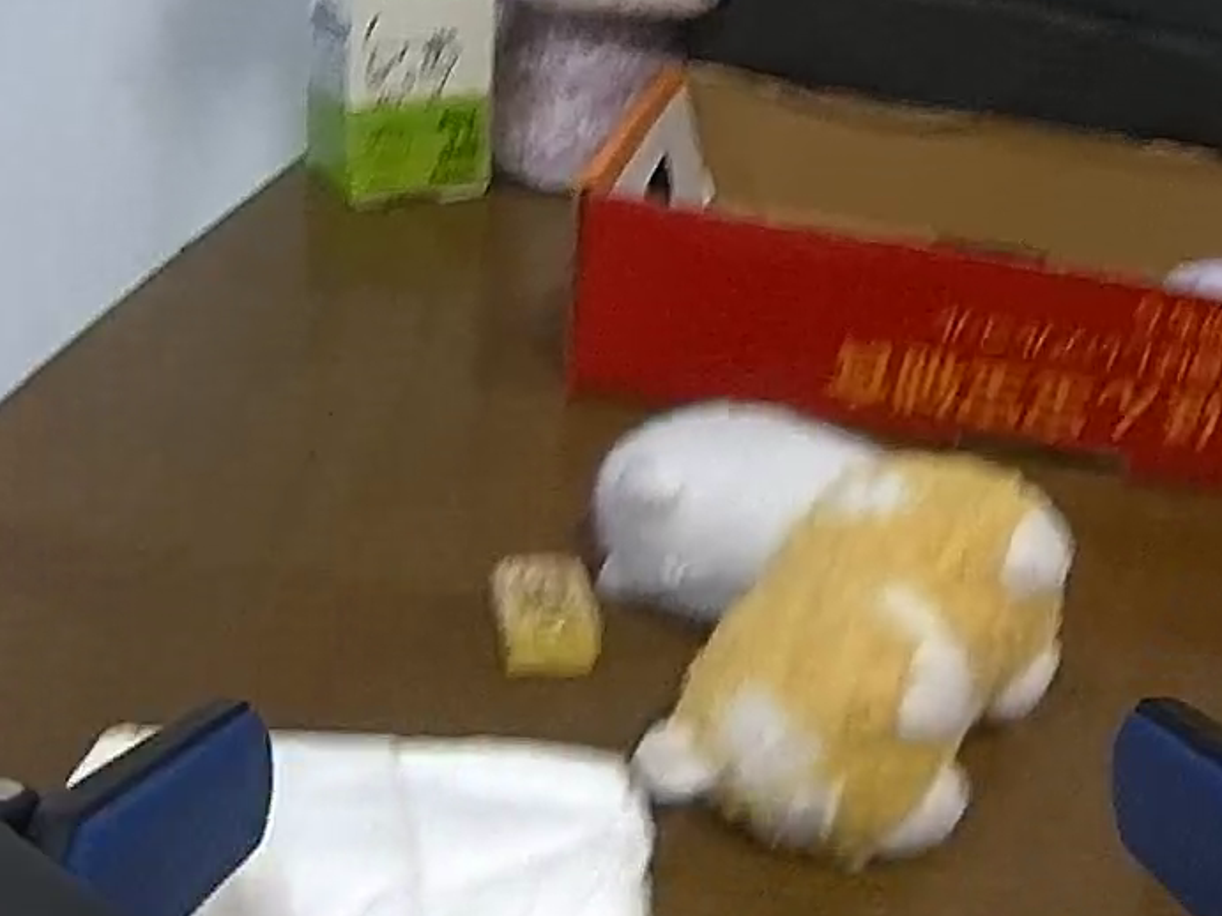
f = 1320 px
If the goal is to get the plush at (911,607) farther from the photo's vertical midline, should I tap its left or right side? Left
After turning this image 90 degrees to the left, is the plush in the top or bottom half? Top
